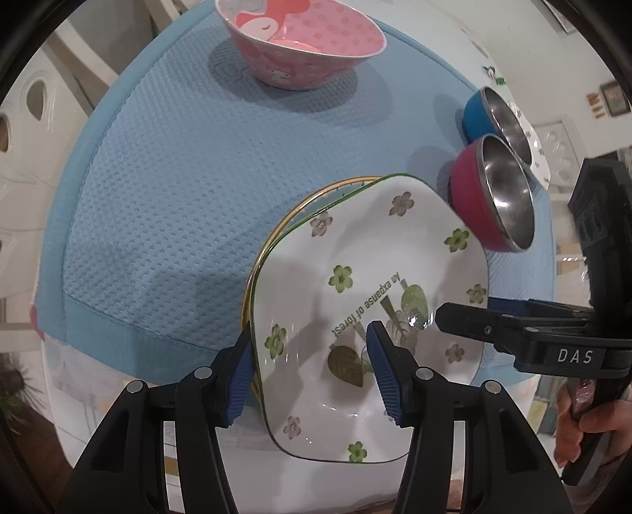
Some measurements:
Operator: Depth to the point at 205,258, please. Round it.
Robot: 6 inches
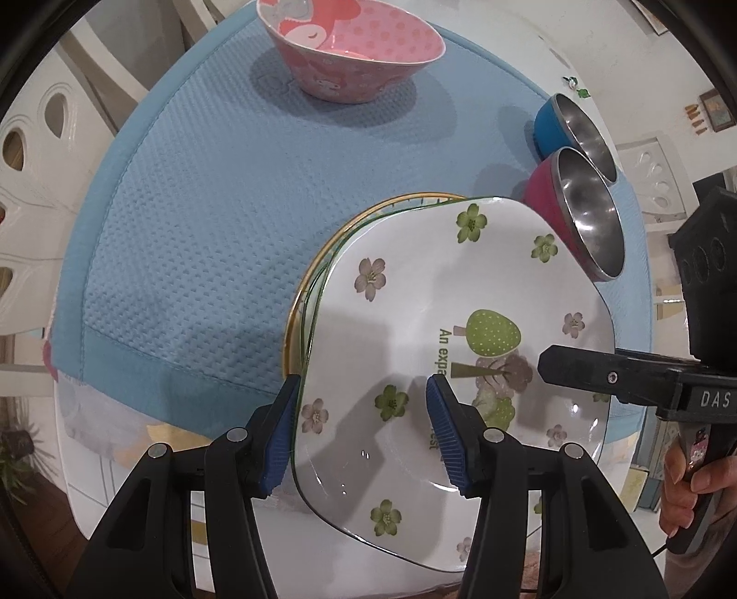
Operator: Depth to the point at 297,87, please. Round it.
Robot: 7 inches
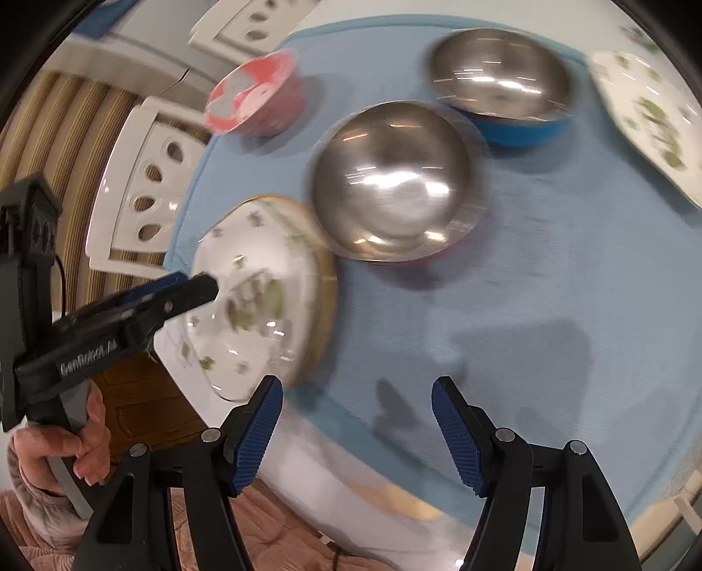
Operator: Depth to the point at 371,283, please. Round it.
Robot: 8 inches
